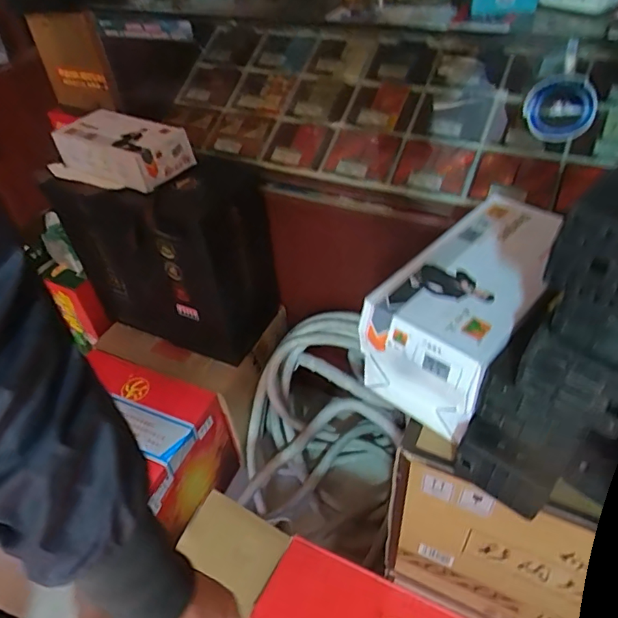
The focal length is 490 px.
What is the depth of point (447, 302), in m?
0.443
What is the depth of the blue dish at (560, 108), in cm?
59.7
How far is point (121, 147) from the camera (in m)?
0.846
